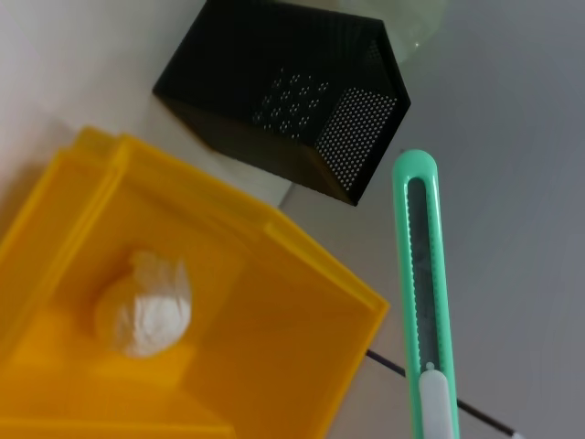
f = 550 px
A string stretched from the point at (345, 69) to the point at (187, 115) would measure 9.9 centimeters.
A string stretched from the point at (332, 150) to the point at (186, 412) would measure 19.7 centimeters.
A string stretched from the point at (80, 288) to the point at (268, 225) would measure 13.8 centimeters.
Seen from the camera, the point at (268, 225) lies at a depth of 23.3 centimeters.
